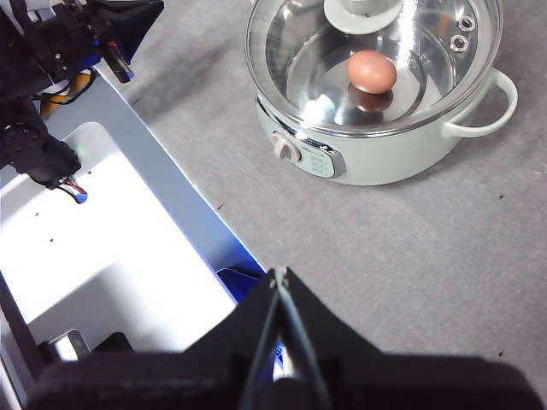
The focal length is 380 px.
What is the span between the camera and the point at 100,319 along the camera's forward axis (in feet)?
1.499

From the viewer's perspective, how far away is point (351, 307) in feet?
1.378

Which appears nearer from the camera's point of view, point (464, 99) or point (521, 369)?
point (464, 99)

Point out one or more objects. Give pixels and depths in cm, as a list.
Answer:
- lid (373,64): 41.9 cm

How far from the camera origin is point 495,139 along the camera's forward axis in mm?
449

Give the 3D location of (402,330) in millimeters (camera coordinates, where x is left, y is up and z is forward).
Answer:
(-128, -133, 403)

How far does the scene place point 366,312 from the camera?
16.37 inches

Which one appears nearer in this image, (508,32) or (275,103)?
(275,103)

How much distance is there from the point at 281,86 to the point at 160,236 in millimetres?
237

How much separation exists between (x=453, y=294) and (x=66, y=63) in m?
0.468

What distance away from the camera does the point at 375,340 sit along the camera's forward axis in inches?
15.95

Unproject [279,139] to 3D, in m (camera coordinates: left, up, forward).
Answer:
(0.001, 0.067, 0.400)

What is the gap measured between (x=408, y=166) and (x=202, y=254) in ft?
0.842

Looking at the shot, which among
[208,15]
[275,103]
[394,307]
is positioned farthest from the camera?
[208,15]

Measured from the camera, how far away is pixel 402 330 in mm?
403

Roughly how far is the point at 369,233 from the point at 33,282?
42.3 centimetres

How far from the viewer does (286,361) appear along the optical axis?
4.32 inches

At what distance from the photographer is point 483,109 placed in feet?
1.518
